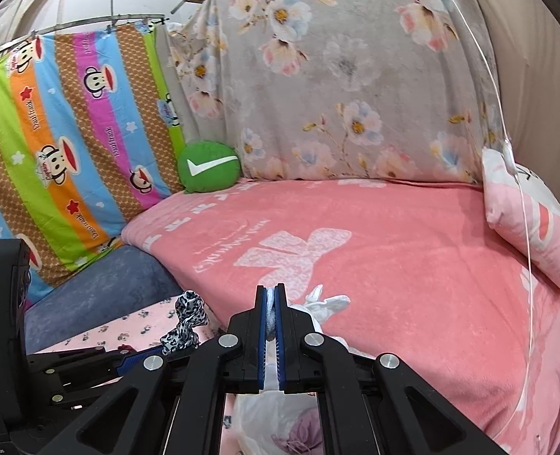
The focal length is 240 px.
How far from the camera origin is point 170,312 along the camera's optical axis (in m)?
0.52

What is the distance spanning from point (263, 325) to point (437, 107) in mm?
840

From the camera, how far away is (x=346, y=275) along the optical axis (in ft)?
1.54

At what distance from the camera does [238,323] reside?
3.50 inches

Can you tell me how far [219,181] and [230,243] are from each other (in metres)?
0.65

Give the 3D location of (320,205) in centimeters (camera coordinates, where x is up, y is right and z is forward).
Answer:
(7.3, 13.6, 78.9)

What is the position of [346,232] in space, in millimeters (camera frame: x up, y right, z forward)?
(-11, 174, 614)

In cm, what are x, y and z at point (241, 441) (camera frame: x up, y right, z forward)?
(-28.4, -4.8, 22.1)

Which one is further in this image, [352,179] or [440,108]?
[352,179]

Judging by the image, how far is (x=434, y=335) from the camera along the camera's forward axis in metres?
0.29

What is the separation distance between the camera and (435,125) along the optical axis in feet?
2.04

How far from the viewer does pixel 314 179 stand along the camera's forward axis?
1.07 meters

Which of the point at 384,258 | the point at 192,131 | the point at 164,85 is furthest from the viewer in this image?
the point at 192,131

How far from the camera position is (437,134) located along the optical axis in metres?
0.64

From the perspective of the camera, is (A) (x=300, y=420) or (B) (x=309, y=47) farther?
(B) (x=309, y=47)

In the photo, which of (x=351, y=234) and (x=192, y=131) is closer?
(x=351, y=234)

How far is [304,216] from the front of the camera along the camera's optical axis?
0.74 metres

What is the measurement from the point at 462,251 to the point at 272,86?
90.6 centimetres

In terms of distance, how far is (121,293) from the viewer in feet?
2.25

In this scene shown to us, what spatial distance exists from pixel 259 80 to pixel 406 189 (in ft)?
2.43

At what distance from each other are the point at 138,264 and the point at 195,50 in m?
1.04

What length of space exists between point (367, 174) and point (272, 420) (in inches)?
34.44

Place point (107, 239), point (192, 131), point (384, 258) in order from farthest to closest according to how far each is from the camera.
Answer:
1. point (192, 131)
2. point (107, 239)
3. point (384, 258)
